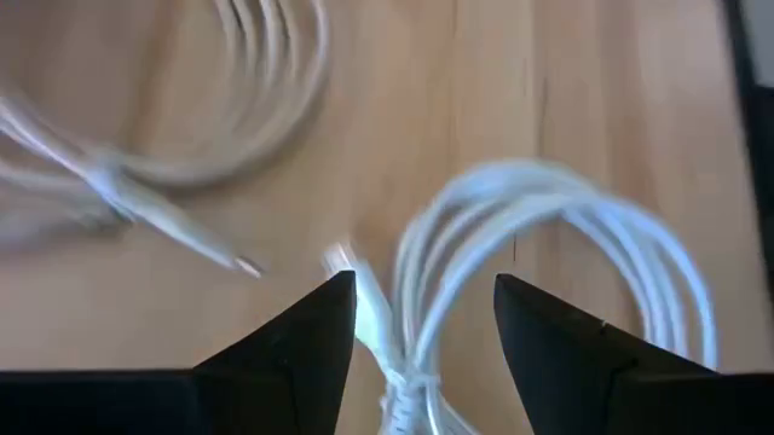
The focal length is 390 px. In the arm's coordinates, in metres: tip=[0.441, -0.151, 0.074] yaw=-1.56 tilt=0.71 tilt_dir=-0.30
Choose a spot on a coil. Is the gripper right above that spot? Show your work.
Coil: pixel (531, 254)
Where the gripper would land: (390, 303)
Offset right in the picture ≈ 0.070 m
Offset up in the picture ≈ 0.026 m
Picture right, in the arm's axes = (cos(yaw), sin(yaw)) = (cos(-1.56), sin(-1.56)) = (0.011, -1.000)
Picture up, in the arm's axes = (-sin(yaw), cos(yaw)) = (1.000, 0.011)
Move = offset right × picture right + offset up × picture up = 0.070 × (0.011, -1.000) + 0.026 × (1.000, 0.011) = (0.027, -0.070) m
Target = tip + move = (0.441, -0.151) + (0.027, -0.070) = (0.468, -0.221) m
Distance to move = √(0.027² + (-0.070)²) = 0.075 m
Lined up (within 0.02 m)? 0.075 ≥ 0.02, so no
